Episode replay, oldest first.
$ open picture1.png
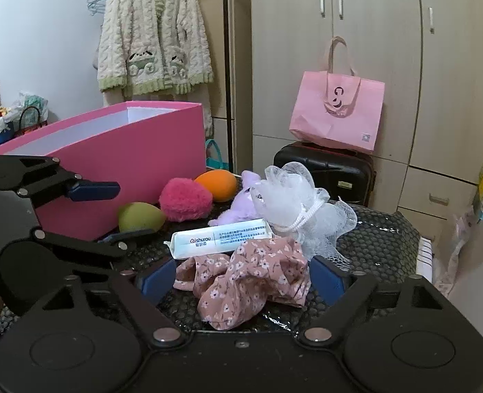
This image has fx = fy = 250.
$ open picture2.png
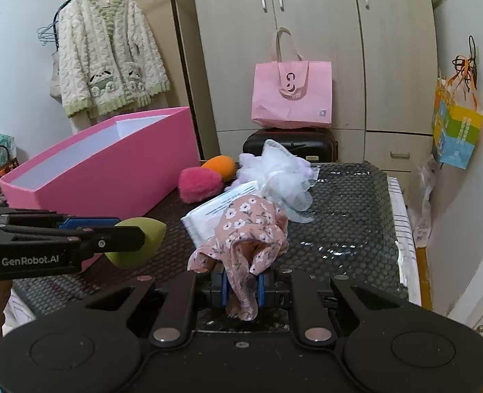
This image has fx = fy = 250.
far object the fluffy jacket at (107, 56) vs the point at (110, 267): the fluffy jacket at (107, 56)
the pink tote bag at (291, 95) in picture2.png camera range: 35.8 inches
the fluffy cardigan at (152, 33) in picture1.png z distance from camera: 35.5 inches
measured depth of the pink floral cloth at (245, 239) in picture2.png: 4.5 inches
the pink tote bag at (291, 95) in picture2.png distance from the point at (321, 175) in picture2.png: 26.4 inches
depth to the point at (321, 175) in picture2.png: 13.7 inches
